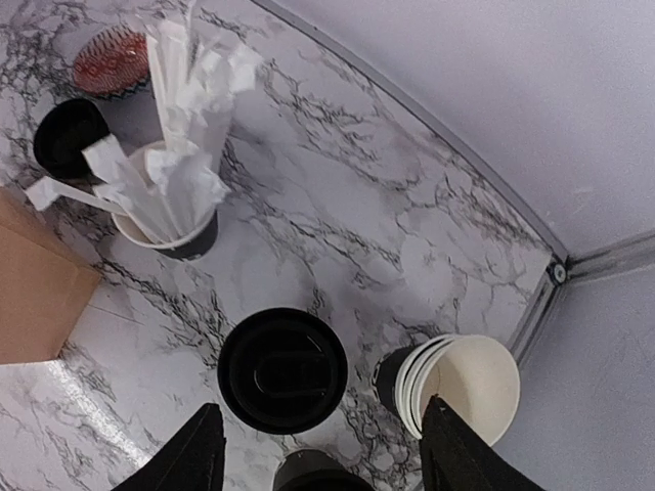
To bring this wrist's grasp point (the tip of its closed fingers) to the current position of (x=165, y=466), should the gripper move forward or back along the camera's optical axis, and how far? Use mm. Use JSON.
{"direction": "back", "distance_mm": 34}

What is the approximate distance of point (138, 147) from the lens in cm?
36.3

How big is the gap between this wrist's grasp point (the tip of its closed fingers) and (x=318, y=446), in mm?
268

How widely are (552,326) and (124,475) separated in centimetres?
56.2

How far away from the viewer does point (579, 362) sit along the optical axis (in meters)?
0.33

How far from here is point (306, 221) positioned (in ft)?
1.23

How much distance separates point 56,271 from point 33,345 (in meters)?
0.08

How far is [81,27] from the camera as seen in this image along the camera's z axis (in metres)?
0.40

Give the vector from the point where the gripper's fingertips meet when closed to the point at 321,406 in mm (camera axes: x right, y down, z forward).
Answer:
(1, 54, 119)

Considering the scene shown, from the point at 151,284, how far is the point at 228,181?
0.14 metres

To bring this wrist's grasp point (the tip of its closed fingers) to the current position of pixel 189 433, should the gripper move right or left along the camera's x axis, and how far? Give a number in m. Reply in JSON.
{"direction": "left", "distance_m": 0.033}

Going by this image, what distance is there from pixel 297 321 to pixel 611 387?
0.33 metres

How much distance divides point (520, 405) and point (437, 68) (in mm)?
439

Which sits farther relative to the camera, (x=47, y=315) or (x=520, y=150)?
(x=520, y=150)

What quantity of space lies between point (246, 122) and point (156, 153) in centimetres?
29.9

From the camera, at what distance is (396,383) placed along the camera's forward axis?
0.25m

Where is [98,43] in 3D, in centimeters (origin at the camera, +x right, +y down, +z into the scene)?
(-28.2, -25.5, 34.0)

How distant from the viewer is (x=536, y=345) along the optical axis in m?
0.41

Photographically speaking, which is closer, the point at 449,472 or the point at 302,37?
the point at 449,472

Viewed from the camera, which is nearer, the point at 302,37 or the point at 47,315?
the point at 47,315

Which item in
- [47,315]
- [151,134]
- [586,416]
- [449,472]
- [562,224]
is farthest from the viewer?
[562,224]

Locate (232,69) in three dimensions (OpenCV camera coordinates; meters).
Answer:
(-0.037, -0.076, 0.138)

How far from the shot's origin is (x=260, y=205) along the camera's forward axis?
1.214ft

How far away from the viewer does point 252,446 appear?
0.997ft

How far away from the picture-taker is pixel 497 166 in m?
0.44

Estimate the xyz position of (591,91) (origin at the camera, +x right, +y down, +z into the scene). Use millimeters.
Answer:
(284, -159, 269)

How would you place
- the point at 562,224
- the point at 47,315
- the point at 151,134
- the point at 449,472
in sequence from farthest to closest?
the point at 562,224 → the point at 151,134 → the point at 47,315 → the point at 449,472
